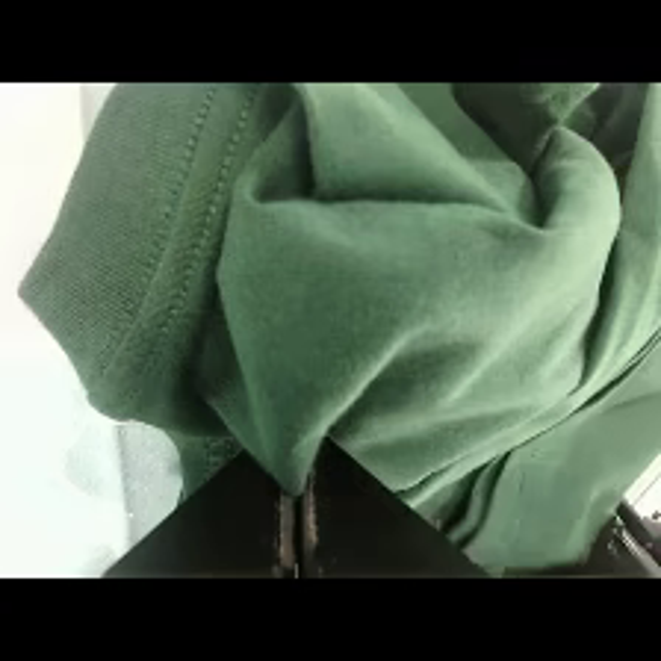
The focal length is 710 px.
Query: Work out how far the point at (66,411) is from the camera's viewpoint. Measure in mm. Number only.
Result: 166
Query: How far apart are the point at (22,376) and the point at (101,532) in real space, point to point? Measure in mm. Number only.
Result: 53
Query: Estimate the camera's range to the point at (84,544). Measure in mm. Number only.
Result: 183
Query: What's the front-to-back distance from the point at (51,172) to the point at (101,532), relative to the camera? Measure in mm. Number only.
Result: 41
Query: The point at (75,455) and the point at (69,101): which is further from the camera?
Result: point at (75,455)
Query: What's the range from the camera to the point at (22,376)? Measure in mm. Number only.
Result: 155
